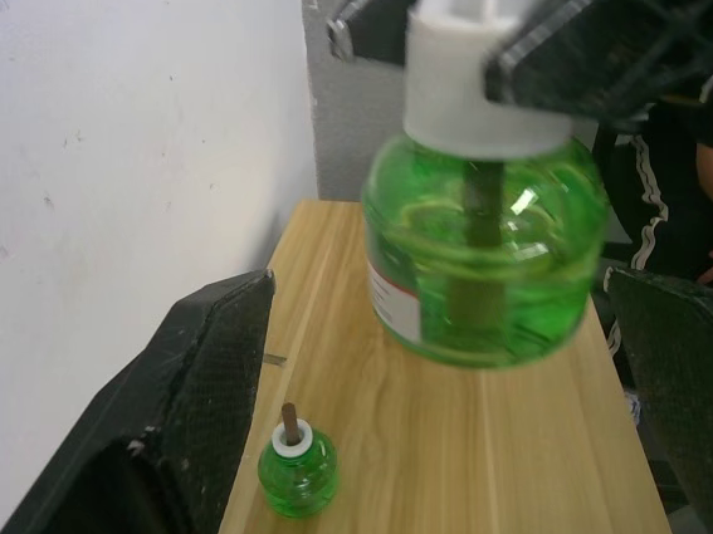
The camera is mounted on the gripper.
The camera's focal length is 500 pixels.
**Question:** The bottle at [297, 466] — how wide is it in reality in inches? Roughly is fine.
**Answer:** 2

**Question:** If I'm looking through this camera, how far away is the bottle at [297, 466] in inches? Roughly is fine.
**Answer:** 11

